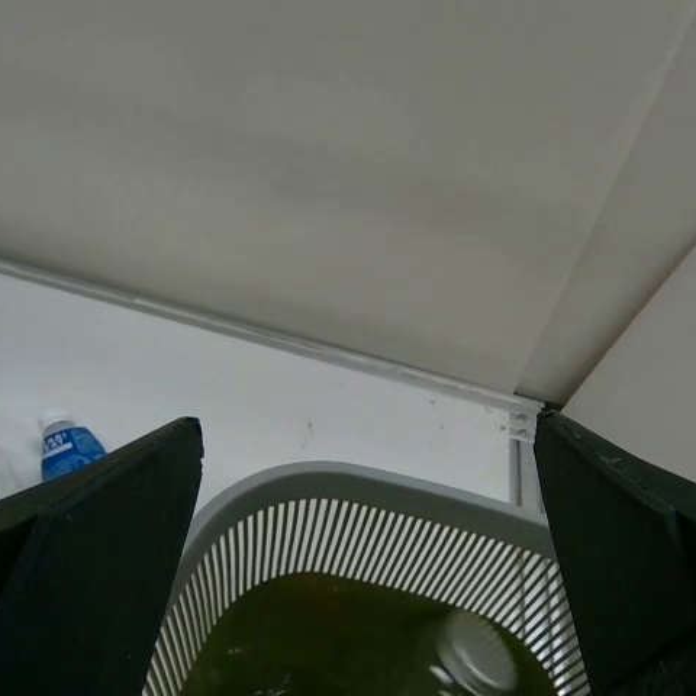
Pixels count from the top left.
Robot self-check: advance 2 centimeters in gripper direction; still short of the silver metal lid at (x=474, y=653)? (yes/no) No
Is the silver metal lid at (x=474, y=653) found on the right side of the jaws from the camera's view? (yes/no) Yes
